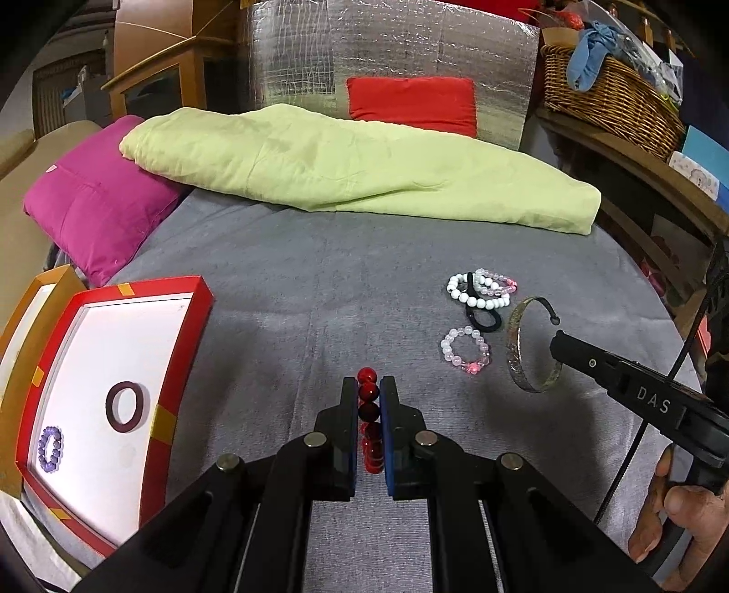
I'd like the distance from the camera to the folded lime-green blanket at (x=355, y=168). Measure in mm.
380mm
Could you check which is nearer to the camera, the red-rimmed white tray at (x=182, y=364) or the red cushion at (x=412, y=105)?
the red-rimmed white tray
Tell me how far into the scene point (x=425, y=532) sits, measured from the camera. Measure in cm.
13.6cm
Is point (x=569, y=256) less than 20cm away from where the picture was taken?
no
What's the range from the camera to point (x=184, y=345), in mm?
197mm
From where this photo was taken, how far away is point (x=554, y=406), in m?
0.192m
